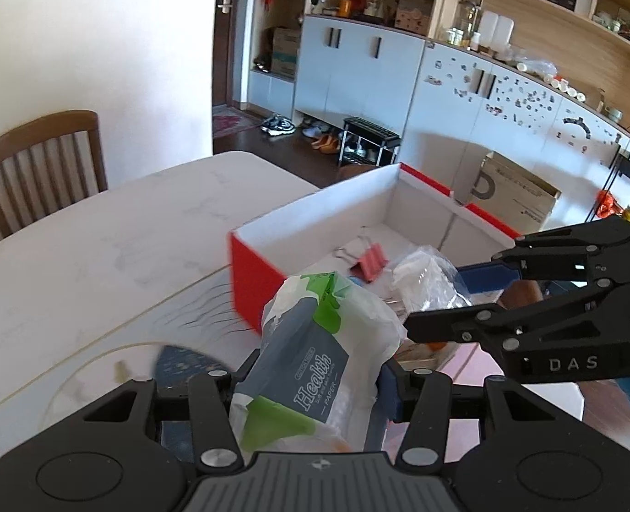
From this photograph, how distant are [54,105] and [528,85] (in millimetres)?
2039

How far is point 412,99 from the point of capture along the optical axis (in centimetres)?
187.9

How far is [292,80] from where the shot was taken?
2.497 meters

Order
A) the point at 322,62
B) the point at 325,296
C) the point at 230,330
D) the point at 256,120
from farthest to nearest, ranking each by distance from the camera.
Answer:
1. the point at 256,120
2. the point at 322,62
3. the point at 230,330
4. the point at 325,296

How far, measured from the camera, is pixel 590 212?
1335mm

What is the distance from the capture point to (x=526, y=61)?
138.9 centimetres

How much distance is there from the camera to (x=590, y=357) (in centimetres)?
8.5

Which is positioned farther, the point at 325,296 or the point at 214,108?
the point at 214,108

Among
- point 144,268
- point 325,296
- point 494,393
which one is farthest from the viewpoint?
point 144,268

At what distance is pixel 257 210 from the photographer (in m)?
0.522

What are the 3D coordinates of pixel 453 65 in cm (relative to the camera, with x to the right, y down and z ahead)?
(76.9, -108.0, 159.4)

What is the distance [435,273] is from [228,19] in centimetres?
323.8

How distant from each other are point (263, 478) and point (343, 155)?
91.62 inches

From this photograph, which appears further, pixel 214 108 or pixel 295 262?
pixel 214 108

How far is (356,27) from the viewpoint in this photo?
6.208 ft

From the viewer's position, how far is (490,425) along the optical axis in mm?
68

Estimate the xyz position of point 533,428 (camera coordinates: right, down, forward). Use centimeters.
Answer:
(4.9, 3.8, 5.8)

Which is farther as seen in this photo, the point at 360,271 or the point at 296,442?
the point at 360,271

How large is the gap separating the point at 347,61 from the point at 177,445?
238.1 cm

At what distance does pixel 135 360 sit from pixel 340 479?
32.6cm

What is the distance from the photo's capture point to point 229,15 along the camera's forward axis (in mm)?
2441

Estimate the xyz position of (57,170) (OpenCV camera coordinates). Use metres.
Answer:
(-0.844, -0.295, 0.866)

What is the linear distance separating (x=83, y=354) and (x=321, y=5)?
8.938ft
